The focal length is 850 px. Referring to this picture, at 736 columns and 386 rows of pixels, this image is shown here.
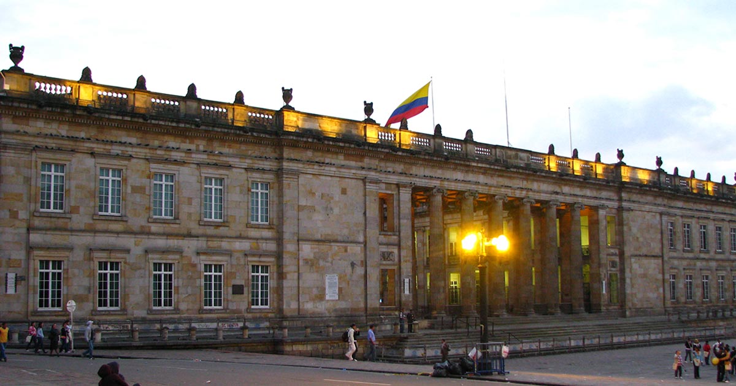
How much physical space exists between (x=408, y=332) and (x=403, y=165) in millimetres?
9650

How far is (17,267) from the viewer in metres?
33.7

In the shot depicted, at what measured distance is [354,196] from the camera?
4412cm

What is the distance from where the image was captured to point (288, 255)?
4109 centimetres

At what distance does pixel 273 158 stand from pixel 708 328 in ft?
105

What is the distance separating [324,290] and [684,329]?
83.7ft

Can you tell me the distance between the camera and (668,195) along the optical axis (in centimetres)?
6525

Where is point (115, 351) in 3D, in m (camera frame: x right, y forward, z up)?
(-9.25, 31.23, -5.80)

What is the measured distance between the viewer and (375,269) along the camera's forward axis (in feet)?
145

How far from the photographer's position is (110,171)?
3684cm

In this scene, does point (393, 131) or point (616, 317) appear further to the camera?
point (616, 317)

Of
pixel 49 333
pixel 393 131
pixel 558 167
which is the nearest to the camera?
pixel 49 333

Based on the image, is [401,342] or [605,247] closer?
[401,342]

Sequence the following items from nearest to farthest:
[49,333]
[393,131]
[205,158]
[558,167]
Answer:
[49,333] → [205,158] → [393,131] → [558,167]

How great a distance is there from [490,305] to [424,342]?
1184 cm

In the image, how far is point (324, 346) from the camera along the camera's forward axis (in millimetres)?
36812

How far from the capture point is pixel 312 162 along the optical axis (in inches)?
1682

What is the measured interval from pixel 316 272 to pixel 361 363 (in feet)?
37.7

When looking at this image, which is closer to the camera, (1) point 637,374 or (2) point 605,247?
(1) point 637,374

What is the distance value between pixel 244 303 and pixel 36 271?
9596 mm

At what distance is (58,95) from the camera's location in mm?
35438

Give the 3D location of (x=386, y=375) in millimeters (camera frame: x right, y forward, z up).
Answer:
(547, 25812, -5532)

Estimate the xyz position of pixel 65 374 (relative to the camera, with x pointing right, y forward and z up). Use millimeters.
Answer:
(-7846, 22188, -4708)
